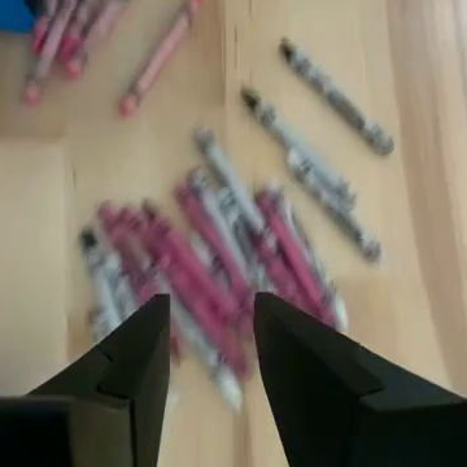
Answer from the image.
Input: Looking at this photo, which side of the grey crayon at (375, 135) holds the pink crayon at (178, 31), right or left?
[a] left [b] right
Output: [a]
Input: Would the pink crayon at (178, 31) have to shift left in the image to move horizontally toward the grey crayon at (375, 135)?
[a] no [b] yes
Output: [a]
